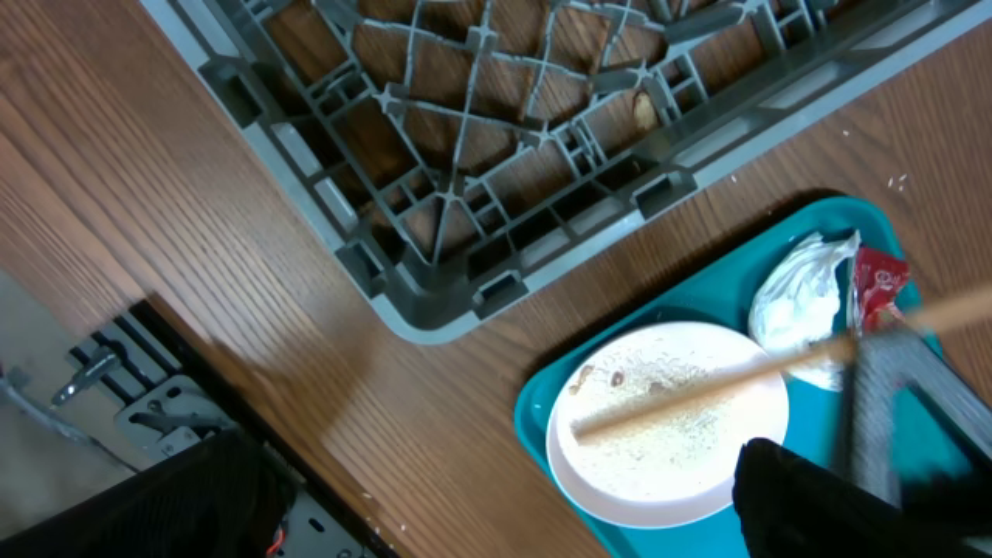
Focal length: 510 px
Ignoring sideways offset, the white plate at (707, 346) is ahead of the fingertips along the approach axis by 243 millimetres.
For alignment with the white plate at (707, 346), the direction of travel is right.
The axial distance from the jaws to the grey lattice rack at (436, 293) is 189 millimetres.
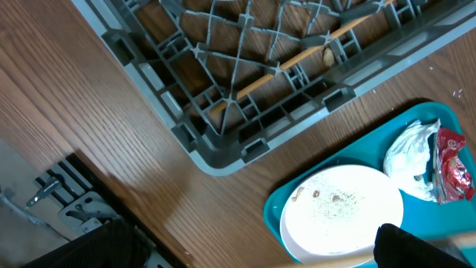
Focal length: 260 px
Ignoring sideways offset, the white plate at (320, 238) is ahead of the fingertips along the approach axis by 229 millimetres.
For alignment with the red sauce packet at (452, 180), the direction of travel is right.
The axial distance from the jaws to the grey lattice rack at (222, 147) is 198 millimetres.
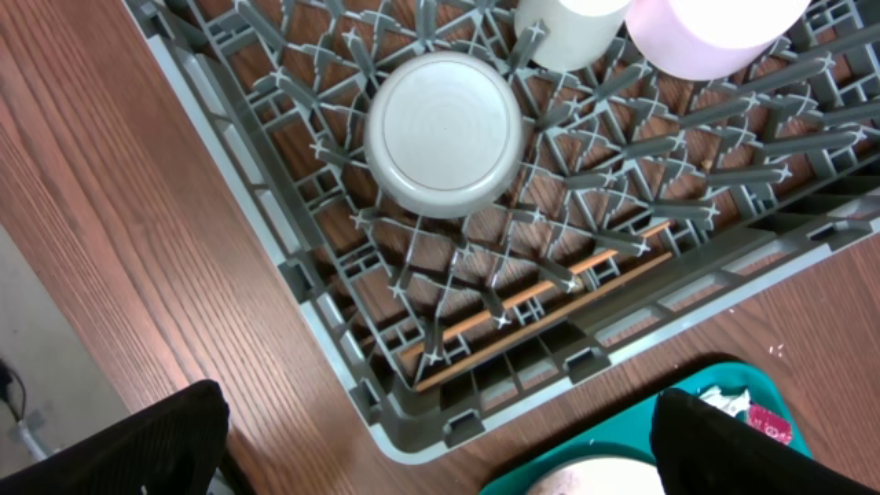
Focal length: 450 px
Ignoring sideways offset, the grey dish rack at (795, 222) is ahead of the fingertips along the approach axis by 238 millimetres.
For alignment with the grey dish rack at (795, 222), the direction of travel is right.
